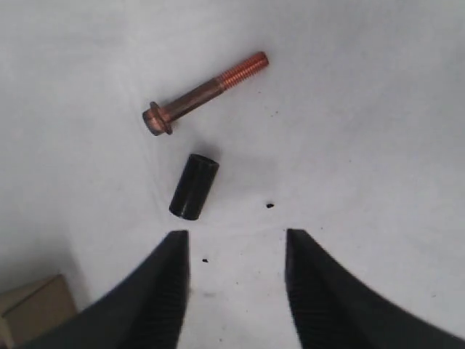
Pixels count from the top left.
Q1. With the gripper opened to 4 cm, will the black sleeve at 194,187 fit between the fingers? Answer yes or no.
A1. Yes.

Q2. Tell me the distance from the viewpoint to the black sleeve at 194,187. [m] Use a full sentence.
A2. From the viewpoint of this photo, the black sleeve at 194,187 is 0.202 m away.

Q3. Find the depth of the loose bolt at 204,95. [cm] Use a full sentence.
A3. Along the camera's viewing axis, the loose bolt at 204,95 is 20.0 cm out.

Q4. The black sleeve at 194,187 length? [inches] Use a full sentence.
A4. Judging from the image, the black sleeve at 194,187 is about 1.5 in long.

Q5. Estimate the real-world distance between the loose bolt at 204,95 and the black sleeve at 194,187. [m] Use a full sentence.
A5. The black sleeve at 194,187 lies at a distance from the loose bolt at 204,95 of about 0.052 m.

